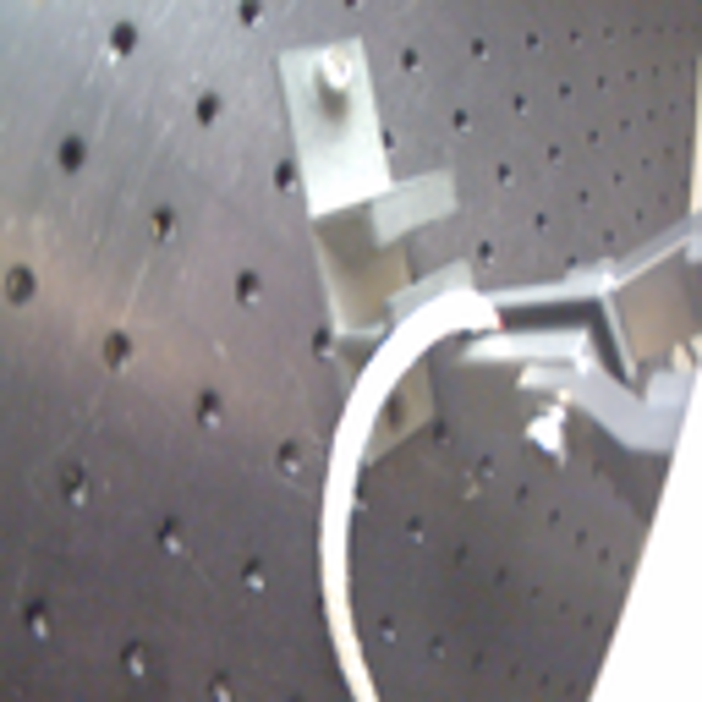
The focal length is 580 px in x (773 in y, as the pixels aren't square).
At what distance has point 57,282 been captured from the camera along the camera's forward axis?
0.110 metres

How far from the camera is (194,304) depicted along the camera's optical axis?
12.8 cm

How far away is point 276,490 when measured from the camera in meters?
0.142

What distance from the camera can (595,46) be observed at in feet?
0.769

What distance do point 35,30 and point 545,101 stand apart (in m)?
0.178

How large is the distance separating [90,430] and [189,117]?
58mm

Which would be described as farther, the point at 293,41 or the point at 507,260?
the point at 507,260

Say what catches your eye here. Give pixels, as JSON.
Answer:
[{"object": "white cable", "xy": [353, 468]}]

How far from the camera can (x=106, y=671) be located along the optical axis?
0.115m

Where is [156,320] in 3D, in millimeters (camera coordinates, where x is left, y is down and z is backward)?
(44, -6, -123)

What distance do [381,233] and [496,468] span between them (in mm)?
93

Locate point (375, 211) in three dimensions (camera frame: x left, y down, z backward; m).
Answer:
(-0.004, -0.024, -0.125)

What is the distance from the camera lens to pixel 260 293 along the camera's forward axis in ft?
0.455

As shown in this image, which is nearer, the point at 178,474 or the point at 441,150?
the point at 178,474

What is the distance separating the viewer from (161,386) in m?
0.124

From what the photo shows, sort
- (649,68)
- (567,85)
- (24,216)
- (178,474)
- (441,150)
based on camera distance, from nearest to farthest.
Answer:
(24,216) < (178,474) < (441,150) < (567,85) < (649,68)

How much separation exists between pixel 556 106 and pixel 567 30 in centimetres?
3.2

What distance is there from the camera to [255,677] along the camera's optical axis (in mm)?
138
